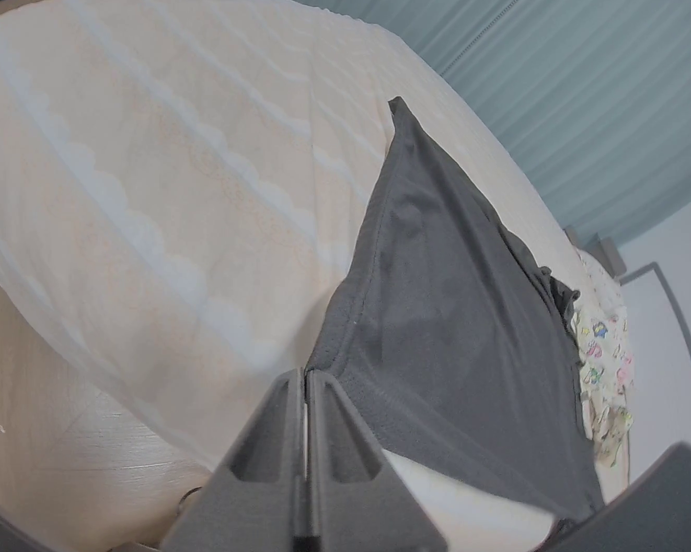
[request] Would pixel x=485, y=123 be farther from the viewpoint than pixel x=232, y=314? Format: JSON
[reply] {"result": true}
[request] What's the distance to pixel x=118, y=90 from the camera position? Use centimeters. Roughly is fine. Format: JSON
[reply] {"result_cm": 11}
[request] Estimate the distance from the camera to pixel x=403, y=419. Use centimeters. Roughly is fine. Format: JSON
[reply] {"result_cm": 15}
[request] What's the depth to pixel x=512, y=155? Use centimeters. Roughly is fine. Format: JSON
[reply] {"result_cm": 142}
[request] Which of pixel x=172, y=8 and pixel x=61, y=272 is the camera farther from? Format: JSON
[reply] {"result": "pixel x=172, y=8"}
